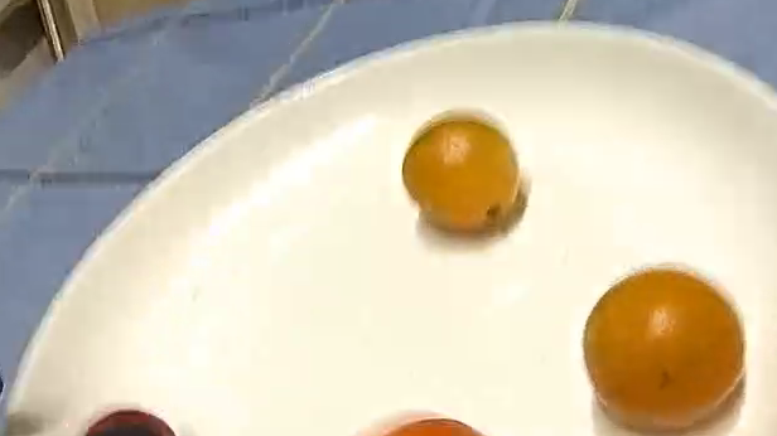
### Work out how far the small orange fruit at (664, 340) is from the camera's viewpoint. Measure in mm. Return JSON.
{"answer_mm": 164}

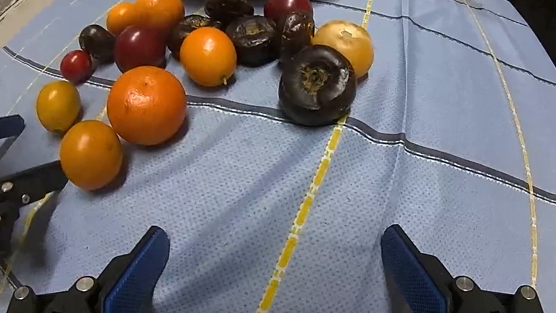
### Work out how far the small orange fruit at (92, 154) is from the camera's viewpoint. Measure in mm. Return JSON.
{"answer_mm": 106}

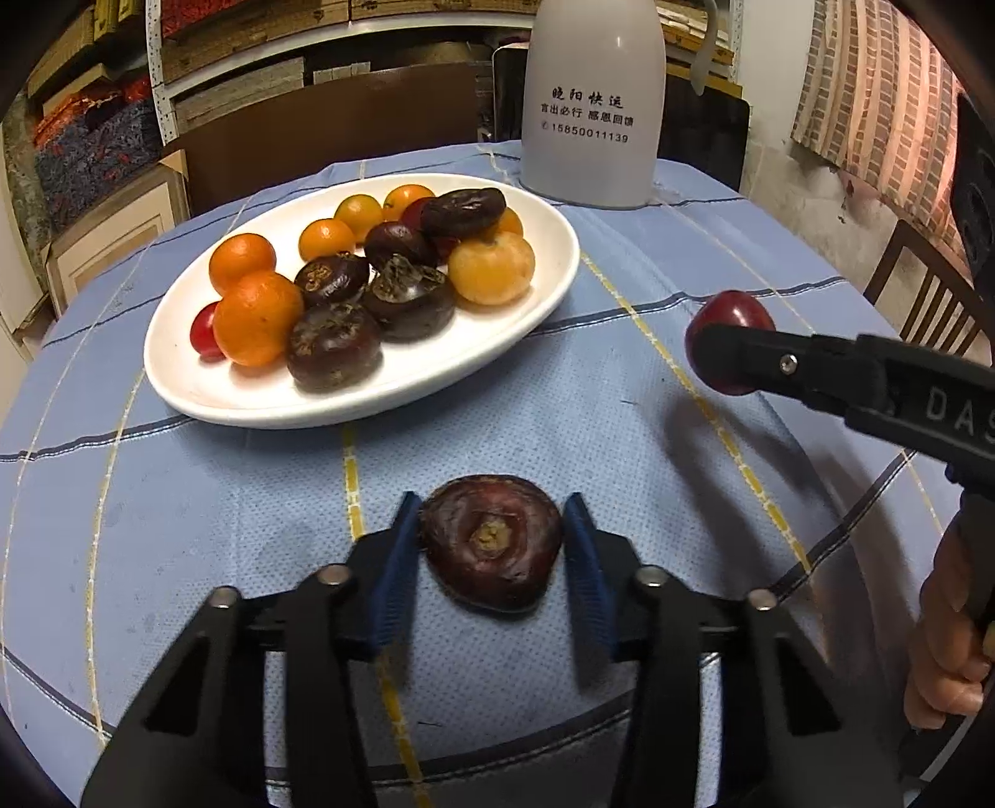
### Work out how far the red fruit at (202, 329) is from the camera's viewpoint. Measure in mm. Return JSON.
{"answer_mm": 152}

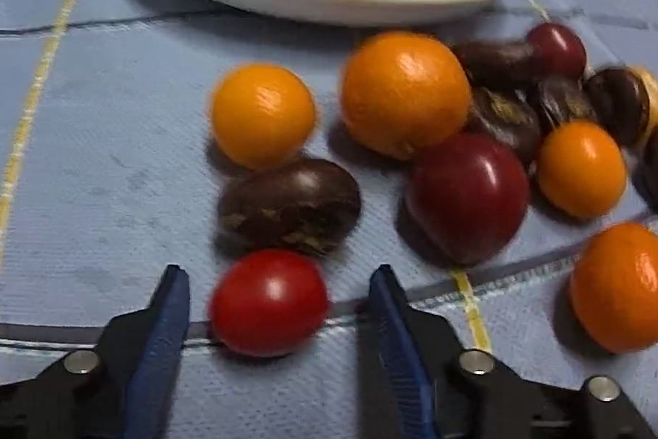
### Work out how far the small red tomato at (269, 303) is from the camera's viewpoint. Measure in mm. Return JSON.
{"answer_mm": 105}

